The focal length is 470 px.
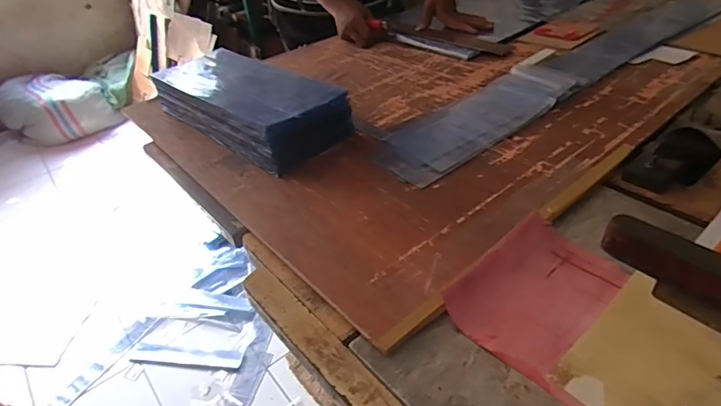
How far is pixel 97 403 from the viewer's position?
1456 mm

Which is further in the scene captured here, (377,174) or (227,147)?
(227,147)

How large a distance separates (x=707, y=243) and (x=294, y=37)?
4.089ft

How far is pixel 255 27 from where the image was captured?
2536mm

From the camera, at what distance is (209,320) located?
5.362 feet

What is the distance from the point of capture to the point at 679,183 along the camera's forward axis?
609 mm

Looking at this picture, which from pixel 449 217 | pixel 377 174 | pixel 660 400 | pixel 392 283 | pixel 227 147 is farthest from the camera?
pixel 227 147

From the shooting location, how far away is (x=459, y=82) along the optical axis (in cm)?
89.1

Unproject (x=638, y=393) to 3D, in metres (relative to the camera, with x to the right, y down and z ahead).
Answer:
(0.233, 0.159, 0.389)

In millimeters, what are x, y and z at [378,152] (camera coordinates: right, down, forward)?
(27, -77, 708)

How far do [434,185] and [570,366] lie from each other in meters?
0.29

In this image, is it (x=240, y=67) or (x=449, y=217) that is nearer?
(x=449, y=217)

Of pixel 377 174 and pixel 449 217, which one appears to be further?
pixel 377 174

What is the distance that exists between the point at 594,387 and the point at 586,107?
506 millimetres

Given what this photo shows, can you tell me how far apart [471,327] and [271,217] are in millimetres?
297

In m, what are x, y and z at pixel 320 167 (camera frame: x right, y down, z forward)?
(-0.060, -0.053, 0.694)

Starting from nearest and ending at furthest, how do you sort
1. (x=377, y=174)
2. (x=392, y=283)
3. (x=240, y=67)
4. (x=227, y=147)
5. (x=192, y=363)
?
(x=392, y=283) → (x=377, y=174) → (x=227, y=147) → (x=240, y=67) → (x=192, y=363)

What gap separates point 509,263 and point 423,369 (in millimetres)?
159

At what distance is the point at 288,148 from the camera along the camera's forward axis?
0.68 metres

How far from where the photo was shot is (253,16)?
8.146ft

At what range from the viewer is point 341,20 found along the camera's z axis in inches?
45.33

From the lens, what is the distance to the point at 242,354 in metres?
1.54

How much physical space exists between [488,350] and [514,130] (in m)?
0.39
